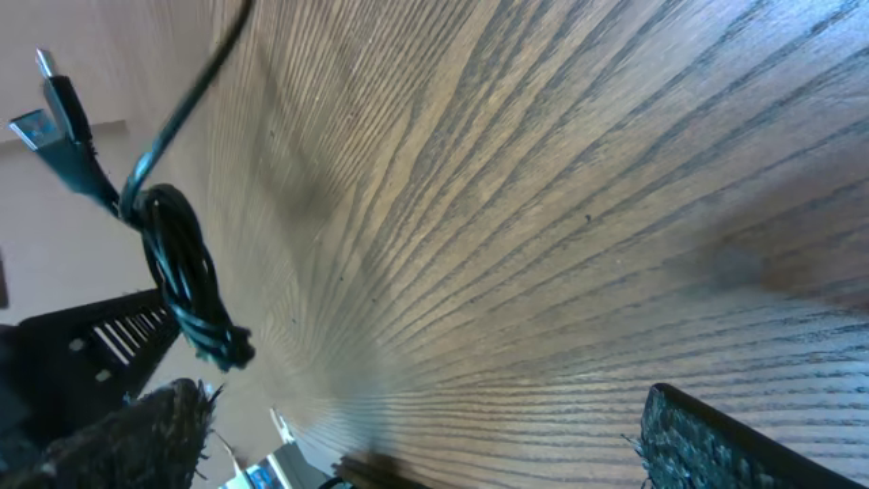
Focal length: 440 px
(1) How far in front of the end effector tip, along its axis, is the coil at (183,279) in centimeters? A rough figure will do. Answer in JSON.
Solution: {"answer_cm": 11}
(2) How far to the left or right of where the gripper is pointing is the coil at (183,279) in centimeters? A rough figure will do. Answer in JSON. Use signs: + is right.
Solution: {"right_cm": -12}
